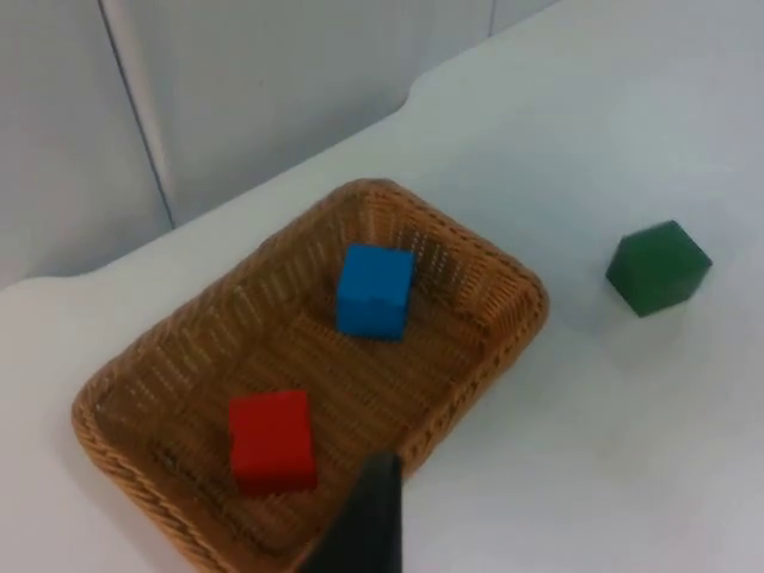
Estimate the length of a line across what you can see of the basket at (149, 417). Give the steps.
Physical span ≈ 29.2 cm
Edge pixels: (145, 511), (481, 237)
Span in pixels = √((481 − 145)² + (511 − 237)²) = 434 px
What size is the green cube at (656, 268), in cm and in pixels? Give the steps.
Physical span ≈ 6.9 cm
Edge pixels: (628, 237), (685, 299)
Span in pixels = √((685 − 628)² + (299 − 237)²) = 84 px
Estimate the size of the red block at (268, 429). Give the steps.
Physical span ≈ 6.2 cm
Edge pixels: (264, 394), (276, 492)
Span in pixels = √((276 − 264)² + (492 − 394)²) = 99 px
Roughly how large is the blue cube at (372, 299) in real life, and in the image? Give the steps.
Physical span ≈ 6.8 cm
Edge pixels: (367, 337), (380, 247)
Span in pixels = √((380 − 367)² + (337 − 247)²) = 91 px
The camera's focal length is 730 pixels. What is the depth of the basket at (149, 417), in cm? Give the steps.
Distance from the camera = focal length × physical span / span in pixels = 730 × 29.2 / 434 = 49.1 cm
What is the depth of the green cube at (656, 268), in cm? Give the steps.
Distance from the camera = focal length × physical span / span in pixels = 730 × 6.9 / 84 = 60.0 cm
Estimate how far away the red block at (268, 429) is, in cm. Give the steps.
Distance from the camera = focal length × physical span / span in pixels = 730 × 6.2 / 99 = 45.7 cm
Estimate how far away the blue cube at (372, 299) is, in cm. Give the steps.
Distance from the camera = focal length × physical span / span in pixels = 730 × 6.8 / 91 = 54.5 cm
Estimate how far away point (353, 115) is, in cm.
73.2
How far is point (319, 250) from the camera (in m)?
0.565
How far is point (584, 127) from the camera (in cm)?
71.7
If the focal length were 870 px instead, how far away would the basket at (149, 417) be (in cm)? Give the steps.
Distance from the camera = focal length × physical span / span in pixels = 870 × 29.2 / 434 = 58.5 cm
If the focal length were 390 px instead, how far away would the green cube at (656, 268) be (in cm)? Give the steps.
Distance from the camera = focal length × physical span / span in pixels = 390 × 6.9 / 84 = 32.0 cm
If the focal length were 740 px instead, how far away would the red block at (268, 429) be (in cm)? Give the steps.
Distance from the camera = focal length × physical span / span in pixels = 740 × 6.2 / 99 = 46.3 cm
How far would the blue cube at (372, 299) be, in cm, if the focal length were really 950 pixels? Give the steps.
Distance from the camera = focal length × physical span / span in pixels = 950 × 6.8 / 91 = 71.0 cm
